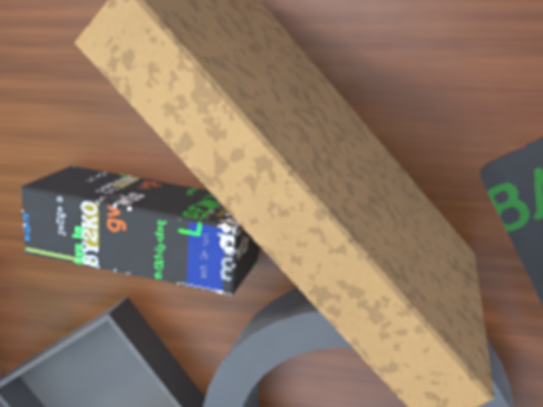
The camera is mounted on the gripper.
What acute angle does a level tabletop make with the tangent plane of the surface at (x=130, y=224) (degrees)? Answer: 0 deg
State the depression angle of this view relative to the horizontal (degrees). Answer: 68 deg
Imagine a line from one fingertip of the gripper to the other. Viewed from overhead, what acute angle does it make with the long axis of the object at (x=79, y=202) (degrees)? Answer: 6 deg
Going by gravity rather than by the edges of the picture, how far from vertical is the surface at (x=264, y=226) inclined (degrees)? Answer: 90 deg
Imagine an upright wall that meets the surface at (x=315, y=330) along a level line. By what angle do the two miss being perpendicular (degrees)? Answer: 0 deg
